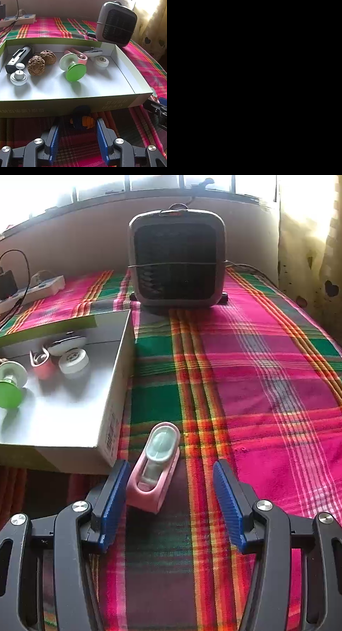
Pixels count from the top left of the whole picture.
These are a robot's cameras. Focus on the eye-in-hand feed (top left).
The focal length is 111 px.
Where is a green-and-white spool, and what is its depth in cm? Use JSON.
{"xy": [73, 67], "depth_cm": 15.0}
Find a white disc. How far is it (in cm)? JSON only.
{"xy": [101, 62], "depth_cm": 19.7}
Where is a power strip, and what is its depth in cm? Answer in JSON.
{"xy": [10, 22], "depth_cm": 29.2}
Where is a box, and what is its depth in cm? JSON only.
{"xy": [46, 109], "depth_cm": 11.1}
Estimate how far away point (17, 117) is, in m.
0.11
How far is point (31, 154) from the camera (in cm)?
6.3
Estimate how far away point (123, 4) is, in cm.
49.9
